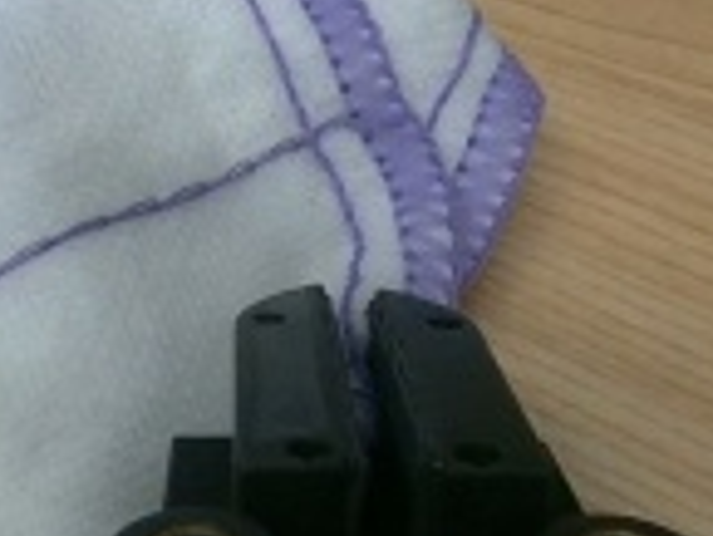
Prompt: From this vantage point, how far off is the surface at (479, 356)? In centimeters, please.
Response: Maybe 8.7 centimeters.

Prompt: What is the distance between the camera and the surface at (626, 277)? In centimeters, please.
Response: 12.9 centimeters, roughly.

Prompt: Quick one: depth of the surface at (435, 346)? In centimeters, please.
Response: Maybe 8.7 centimeters.

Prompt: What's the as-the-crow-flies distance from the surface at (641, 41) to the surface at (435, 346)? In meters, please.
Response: I get 0.080 meters.

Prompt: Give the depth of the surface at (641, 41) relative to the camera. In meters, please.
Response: It's roughly 0.151 meters from the lens.

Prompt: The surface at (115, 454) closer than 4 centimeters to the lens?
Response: no

